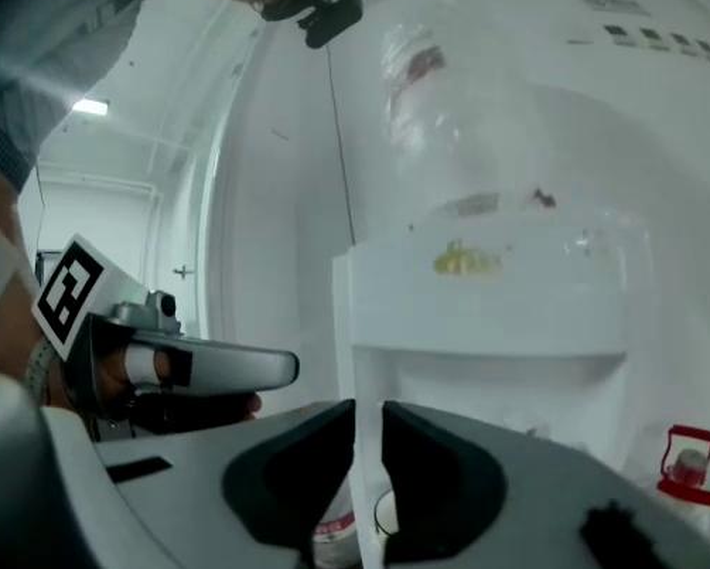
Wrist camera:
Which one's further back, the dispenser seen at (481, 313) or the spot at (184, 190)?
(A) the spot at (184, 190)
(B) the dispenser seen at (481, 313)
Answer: (A)
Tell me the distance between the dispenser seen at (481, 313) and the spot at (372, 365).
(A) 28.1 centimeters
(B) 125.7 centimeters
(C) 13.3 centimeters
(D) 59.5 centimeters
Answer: (C)
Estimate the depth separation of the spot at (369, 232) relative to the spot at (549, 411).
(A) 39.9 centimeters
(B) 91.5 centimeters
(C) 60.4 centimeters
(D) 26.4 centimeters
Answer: (A)
